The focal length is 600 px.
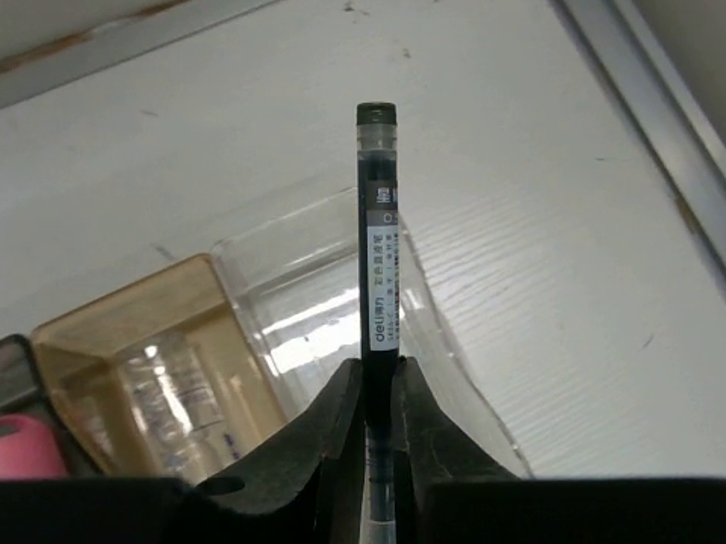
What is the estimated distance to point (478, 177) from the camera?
13.18 inches

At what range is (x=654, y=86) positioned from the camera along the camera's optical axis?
0.354 metres

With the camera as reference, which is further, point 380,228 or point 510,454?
point 510,454

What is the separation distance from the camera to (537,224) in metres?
0.327

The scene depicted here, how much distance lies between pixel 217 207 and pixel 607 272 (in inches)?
8.52

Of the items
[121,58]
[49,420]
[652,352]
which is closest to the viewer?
[49,420]

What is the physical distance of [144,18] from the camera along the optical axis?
371mm

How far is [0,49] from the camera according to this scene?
351 mm

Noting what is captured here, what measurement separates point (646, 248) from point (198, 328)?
0.805 feet

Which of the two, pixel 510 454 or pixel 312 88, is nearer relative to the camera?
pixel 510 454

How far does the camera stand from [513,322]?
0.313m

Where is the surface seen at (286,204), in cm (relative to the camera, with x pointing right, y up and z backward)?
(-4.1, 3.7, -33.3)

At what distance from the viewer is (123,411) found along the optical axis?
0.302 m

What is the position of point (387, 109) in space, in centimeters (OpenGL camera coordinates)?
(0.6, 3.7, -13.7)

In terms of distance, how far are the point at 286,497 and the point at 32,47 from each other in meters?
0.377

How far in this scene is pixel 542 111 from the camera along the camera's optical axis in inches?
13.55

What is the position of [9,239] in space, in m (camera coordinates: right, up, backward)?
(-0.190, 0.017, -0.333)

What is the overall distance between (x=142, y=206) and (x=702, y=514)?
13.35 inches

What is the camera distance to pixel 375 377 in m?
0.136

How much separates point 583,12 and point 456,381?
24.0cm

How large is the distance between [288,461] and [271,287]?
0.238m

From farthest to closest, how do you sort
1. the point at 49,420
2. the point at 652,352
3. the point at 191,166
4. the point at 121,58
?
the point at 121,58 > the point at 191,166 > the point at 652,352 > the point at 49,420

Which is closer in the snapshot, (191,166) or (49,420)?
(49,420)
